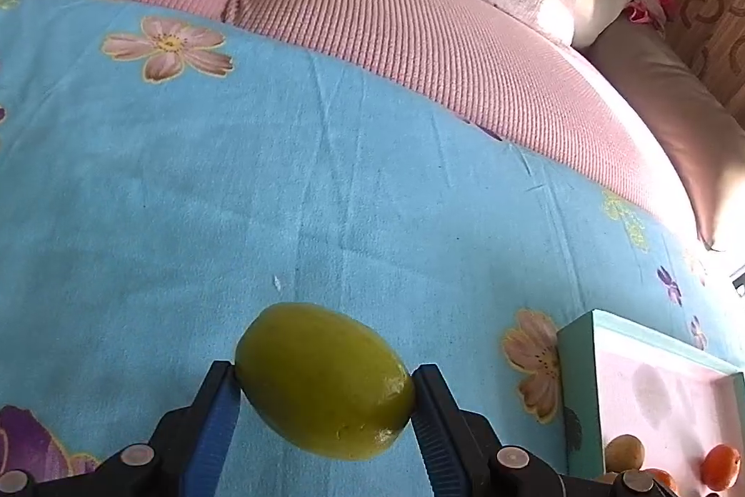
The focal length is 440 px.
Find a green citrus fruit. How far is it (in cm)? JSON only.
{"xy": [318, 373], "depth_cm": 10.2}
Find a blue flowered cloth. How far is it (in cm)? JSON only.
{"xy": [16, 215], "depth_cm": 15.7}
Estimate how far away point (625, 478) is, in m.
0.063
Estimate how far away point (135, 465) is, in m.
0.071
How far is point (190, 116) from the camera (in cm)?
22.5
